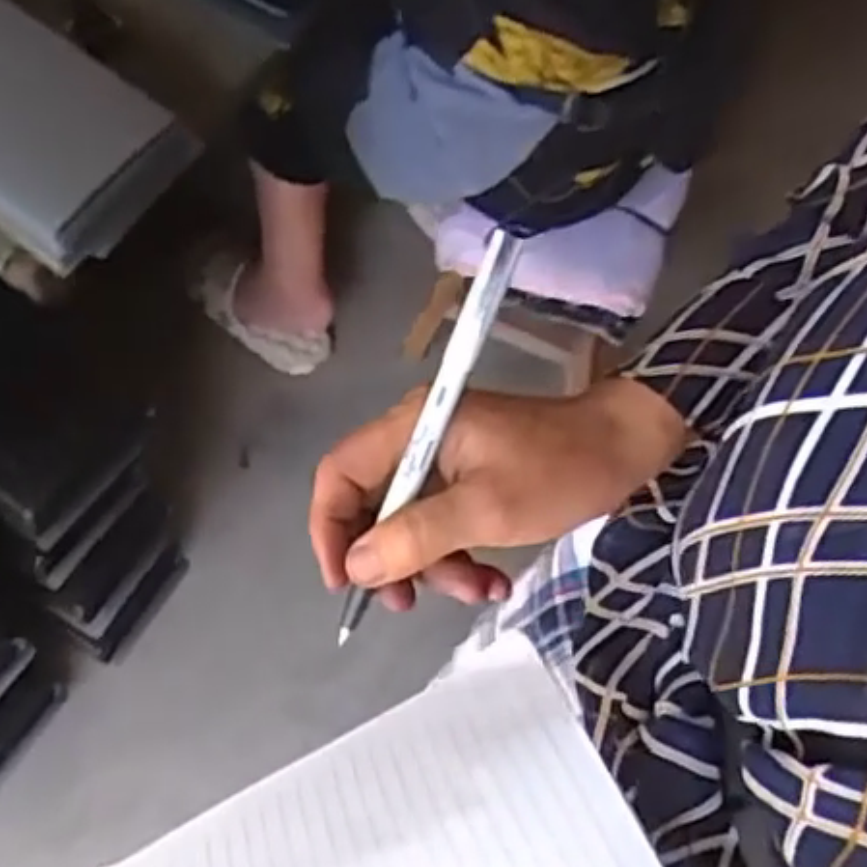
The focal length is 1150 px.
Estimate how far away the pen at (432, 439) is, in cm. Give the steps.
Edge pixels: (511, 234), (339, 644)
Actual span across the line of sight ≈ 15.5 cm
Span in pixels = √((511 - 339)² + (644 - 234)²) = 445 px
Depth = focal length × actual span / span in pixels = 1150 × 15.5 / 445 = 40.1 cm
